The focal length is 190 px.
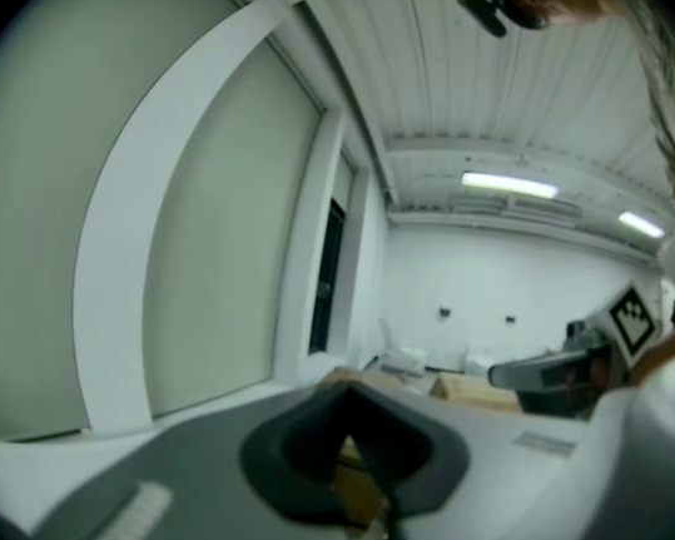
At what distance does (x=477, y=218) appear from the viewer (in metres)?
2.394

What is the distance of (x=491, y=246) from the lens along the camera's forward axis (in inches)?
102.77

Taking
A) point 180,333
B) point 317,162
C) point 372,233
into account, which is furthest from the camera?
point 372,233

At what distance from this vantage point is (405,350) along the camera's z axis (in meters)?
2.262

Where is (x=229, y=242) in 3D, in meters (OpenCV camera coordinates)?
(-0.514, -0.138, 0.842)

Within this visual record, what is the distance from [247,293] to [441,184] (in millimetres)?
2845

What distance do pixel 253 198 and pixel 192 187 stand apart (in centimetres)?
33.2

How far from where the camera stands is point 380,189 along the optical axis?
257.5 cm

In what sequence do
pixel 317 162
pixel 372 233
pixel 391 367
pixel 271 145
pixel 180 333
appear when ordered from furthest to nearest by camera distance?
pixel 372 233
pixel 391 367
pixel 317 162
pixel 271 145
pixel 180 333

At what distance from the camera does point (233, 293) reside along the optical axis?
34.41 inches

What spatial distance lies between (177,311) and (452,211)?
331.5 centimetres

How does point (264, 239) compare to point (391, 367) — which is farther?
point (391, 367)

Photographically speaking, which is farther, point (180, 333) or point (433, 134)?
point (433, 134)

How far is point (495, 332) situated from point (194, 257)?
3637 millimetres

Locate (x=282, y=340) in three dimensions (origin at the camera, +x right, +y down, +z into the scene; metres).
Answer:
(-0.350, 0.438, 1.115)

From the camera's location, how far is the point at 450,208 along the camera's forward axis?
110.01 inches

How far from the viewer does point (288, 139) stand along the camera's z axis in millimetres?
1112

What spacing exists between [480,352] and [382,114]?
340.8 cm

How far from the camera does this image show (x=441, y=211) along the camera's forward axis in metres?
2.779

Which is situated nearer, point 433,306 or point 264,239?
point 264,239

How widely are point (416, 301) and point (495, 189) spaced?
209.1 centimetres

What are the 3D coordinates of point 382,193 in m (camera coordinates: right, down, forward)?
(0.670, -1.164, 2.729)

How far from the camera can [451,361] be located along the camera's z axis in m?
2.504
